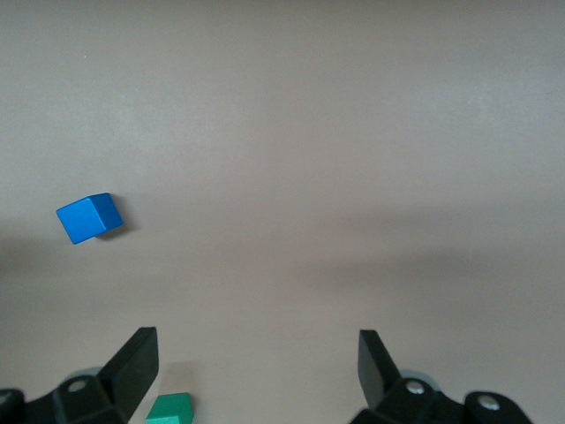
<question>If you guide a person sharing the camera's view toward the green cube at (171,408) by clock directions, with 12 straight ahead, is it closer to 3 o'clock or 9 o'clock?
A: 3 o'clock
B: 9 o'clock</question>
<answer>B</answer>
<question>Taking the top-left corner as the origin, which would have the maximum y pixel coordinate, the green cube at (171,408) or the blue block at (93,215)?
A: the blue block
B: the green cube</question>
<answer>B</answer>
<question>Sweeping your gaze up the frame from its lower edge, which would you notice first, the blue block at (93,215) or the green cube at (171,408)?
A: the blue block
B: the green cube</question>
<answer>B</answer>
